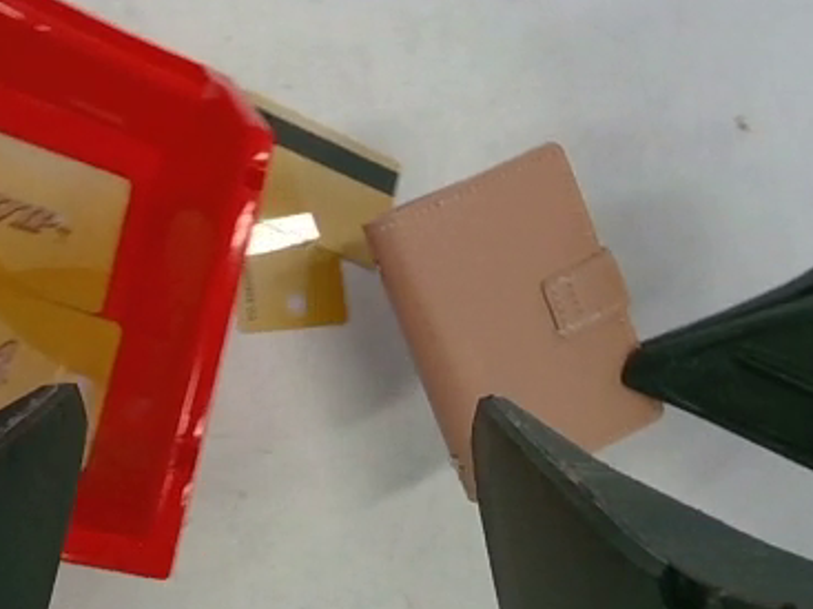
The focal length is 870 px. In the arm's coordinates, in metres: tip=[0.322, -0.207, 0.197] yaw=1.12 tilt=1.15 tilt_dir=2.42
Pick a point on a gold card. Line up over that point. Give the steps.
Gold card: pixel (45, 213)
Going straight down, the gripper lands at: (17, 443)
Offset right in the picture ≈ 0.003 m
Offset up in the picture ≈ 0.081 m
Picture right, in the arm's axes = (cos(yaw), sin(yaw)) = (cos(1.12), sin(1.12)) = (0.436, 0.900)
Picture up, in the arm's axes = (-sin(yaw), cos(yaw)) = (-0.900, 0.436)
Move = offset right · picture right + offset up · picture up = 0.003 · (0.436, 0.900) + 0.081 · (-0.900, 0.436) = (-0.072, 0.038) m
New position = tip + move = (0.322, -0.207) + (-0.072, 0.038) = (0.250, -0.169) m
Distance to move = √((-0.072)² + 0.038²) = 0.081 m
Lined up before moving (within 0.02 m)? 0.081 ≥ 0.02, so no
